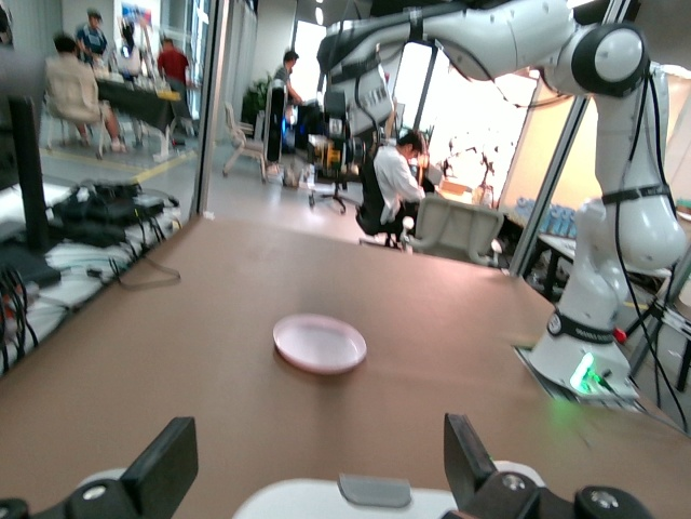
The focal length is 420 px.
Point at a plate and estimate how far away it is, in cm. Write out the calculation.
Location: (322, 345)
Edge pixels: (273, 332), (365, 355)
Span in the image = sqrt((365 - 273)**2 + (355 - 332)**2) = 95 px
True span ~ 18.4 cm
Depth = focal length * true span / span in the image = 420 * 18.4 / 95 = 81.3 cm
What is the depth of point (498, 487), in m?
0.103
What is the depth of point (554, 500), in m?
0.104
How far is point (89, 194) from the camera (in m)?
1.207
